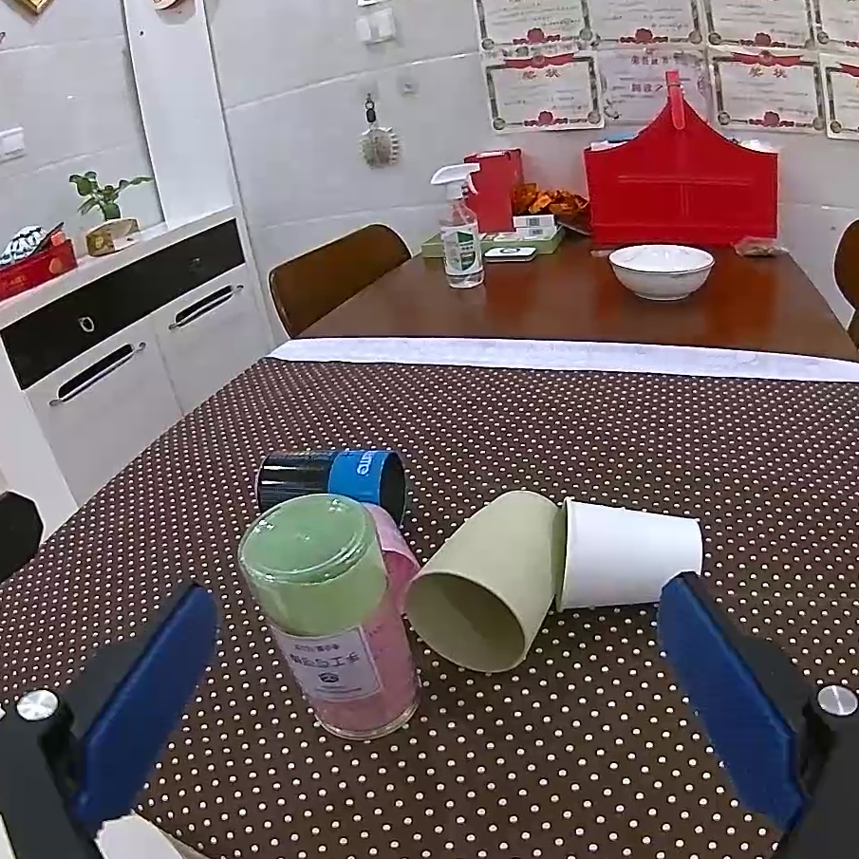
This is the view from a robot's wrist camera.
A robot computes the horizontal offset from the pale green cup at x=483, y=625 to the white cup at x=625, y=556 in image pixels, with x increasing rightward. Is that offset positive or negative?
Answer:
positive
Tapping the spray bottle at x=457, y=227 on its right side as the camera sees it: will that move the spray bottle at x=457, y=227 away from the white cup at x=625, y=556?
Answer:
yes
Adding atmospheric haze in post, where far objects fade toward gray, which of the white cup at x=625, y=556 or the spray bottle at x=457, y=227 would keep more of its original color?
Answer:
the white cup
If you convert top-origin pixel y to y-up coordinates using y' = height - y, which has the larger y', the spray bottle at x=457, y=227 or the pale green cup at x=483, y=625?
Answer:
the spray bottle
